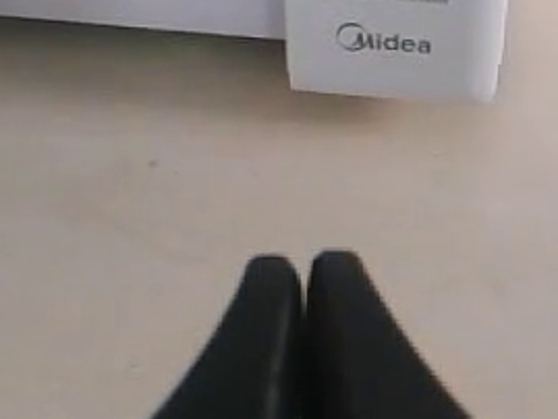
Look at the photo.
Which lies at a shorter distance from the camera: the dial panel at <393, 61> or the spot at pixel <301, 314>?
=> the spot at pixel <301, 314>
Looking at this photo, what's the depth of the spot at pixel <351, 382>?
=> 9.0cm
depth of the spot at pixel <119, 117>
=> 41.0cm
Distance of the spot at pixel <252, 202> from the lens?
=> 37.1cm
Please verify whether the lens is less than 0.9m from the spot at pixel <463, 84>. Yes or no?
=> yes
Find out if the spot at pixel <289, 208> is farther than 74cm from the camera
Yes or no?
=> no
